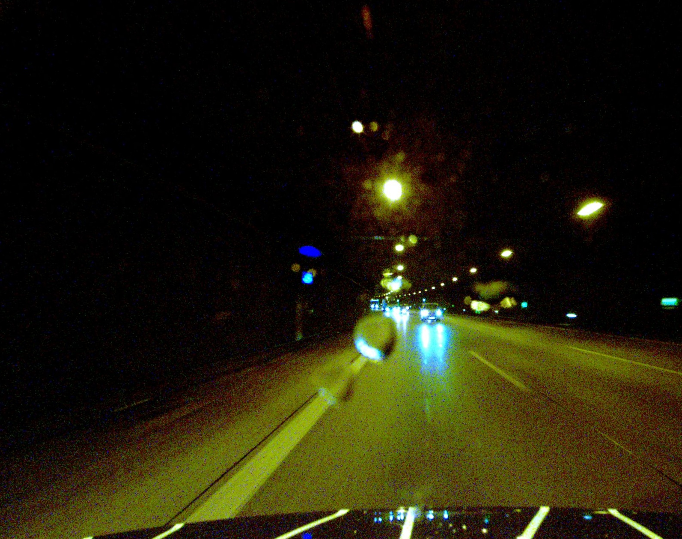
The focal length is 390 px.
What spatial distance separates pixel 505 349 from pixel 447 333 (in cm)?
951

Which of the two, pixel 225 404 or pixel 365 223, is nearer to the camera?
pixel 225 404

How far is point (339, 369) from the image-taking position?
10827 millimetres

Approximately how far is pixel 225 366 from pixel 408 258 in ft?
60.6

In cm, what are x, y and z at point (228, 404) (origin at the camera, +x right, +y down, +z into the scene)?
(-205, 249, 747)

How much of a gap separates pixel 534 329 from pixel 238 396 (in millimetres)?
19326

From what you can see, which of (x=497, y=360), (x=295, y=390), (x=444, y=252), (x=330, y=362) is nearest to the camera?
(x=295, y=390)

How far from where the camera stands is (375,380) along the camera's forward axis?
349 inches

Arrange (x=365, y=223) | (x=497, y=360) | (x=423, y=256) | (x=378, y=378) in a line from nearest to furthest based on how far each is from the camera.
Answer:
(x=378, y=378) → (x=497, y=360) → (x=365, y=223) → (x=423, y=256)

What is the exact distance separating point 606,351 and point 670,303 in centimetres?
555

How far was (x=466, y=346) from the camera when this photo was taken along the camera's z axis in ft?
48.1

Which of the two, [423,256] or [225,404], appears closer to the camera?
[225,404]

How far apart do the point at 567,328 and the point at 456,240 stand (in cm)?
995

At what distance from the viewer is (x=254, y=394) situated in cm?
827

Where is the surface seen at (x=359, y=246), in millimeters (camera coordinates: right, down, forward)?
(1126, -1305, 22796)

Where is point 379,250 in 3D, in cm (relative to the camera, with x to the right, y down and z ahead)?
(237, -120, 2393)

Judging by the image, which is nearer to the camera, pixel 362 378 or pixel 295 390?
pixel 295 390

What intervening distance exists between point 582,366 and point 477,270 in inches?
1009

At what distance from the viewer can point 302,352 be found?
15.5 meters

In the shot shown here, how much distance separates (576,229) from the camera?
15.7 meters

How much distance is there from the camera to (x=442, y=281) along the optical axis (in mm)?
54393

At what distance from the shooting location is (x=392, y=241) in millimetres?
20767

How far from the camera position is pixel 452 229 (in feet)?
55.3
